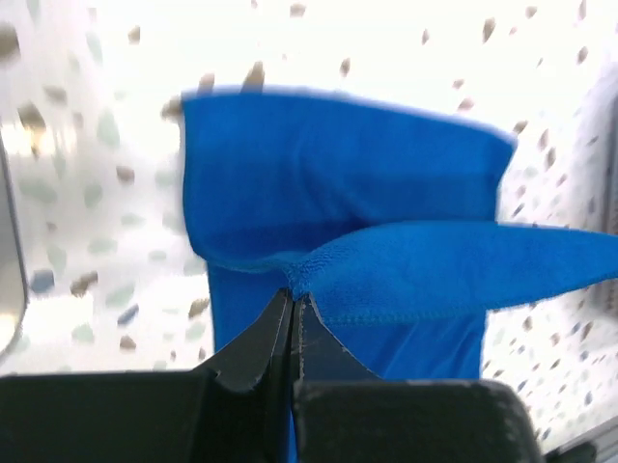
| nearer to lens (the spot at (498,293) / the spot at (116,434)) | spot at (116,434) |
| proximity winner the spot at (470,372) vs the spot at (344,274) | spot at (344,274) |
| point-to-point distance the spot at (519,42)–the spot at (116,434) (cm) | 44.0 |
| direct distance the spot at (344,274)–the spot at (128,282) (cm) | 15.4 |
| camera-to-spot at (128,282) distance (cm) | 24.8 |
